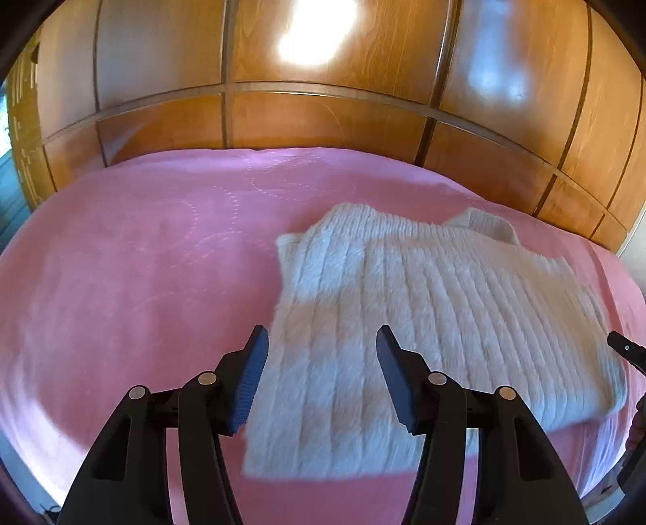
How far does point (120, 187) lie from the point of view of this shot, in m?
0.293 m, roughly.
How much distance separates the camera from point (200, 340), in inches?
I'd estimate 6.3 in.
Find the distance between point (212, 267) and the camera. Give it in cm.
The camera is 21.0 cm from point (212, 267).
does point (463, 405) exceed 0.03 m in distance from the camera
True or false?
True
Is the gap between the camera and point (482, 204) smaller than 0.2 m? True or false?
False
